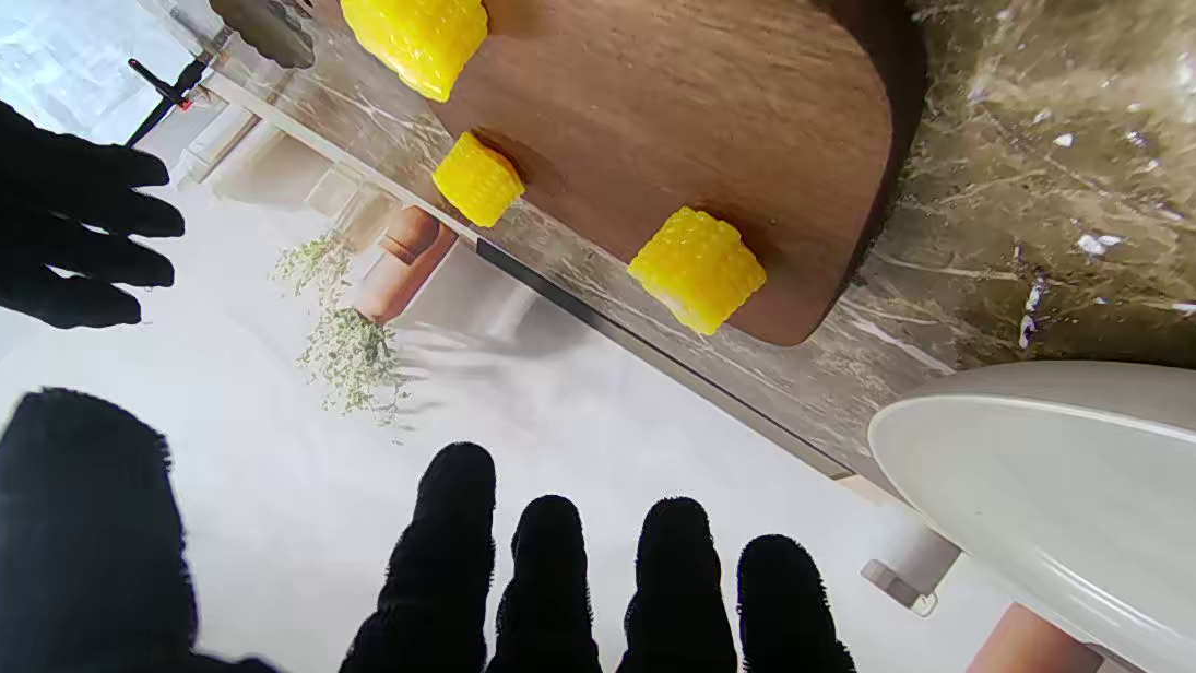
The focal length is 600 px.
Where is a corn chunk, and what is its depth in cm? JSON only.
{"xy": [699, 271], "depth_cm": 23.0}
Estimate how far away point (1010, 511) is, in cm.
28.2
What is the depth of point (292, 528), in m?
0.717
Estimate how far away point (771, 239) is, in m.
0.227
